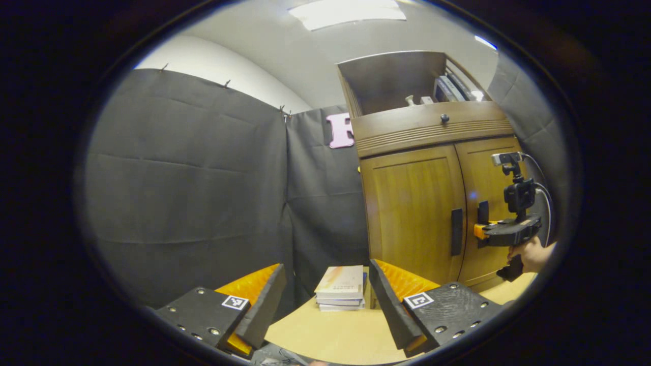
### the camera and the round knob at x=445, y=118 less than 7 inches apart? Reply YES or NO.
NO.

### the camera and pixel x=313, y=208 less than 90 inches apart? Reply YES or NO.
YES.

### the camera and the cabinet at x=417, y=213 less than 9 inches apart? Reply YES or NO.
NO.

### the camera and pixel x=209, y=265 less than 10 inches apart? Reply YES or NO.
NO.

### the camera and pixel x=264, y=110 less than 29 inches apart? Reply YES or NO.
NO.

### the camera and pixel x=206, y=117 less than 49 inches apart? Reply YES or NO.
YES.

